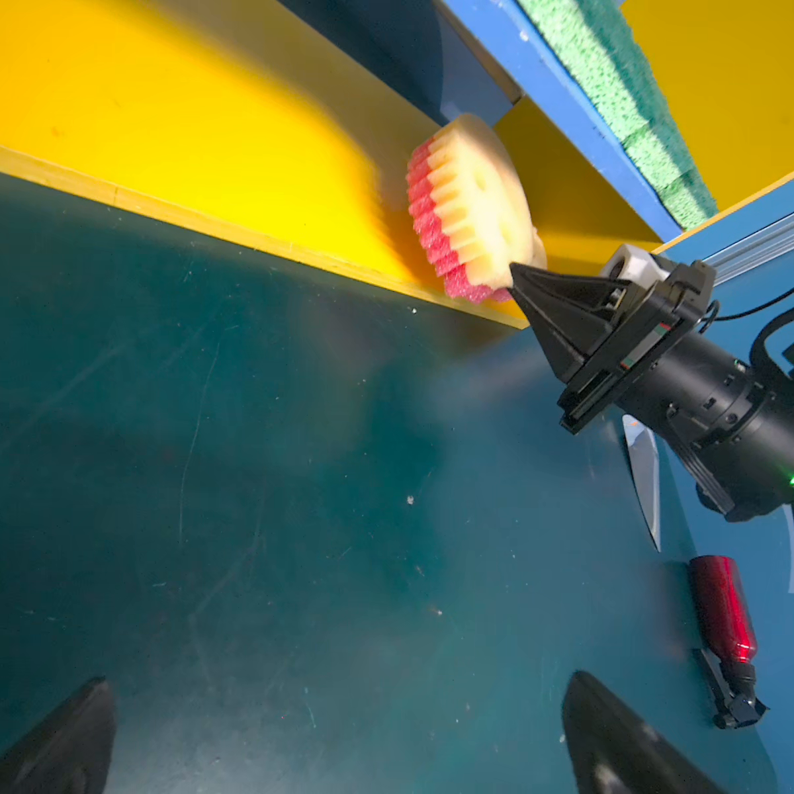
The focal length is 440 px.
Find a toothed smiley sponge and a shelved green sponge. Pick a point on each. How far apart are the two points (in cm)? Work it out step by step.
Toothed smiley sponge: pixel (469, 210), depth ≈ 26.8 cm
Shelved green sponge: pixel (583, 28), depth ≈ 17.9 cm
Difference in the image plane ≈ 3.3 cm
Depth difference = 26.8 - 17.9 = 8.9 cm
Straight-line distance = sqrt(difference in the image plane^2 + depth difference^2) = sqrt(3.3^2 + 8.9^2) = 9.5 cm
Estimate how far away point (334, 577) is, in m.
0.212
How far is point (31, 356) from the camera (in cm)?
15.6
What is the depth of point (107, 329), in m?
0.176
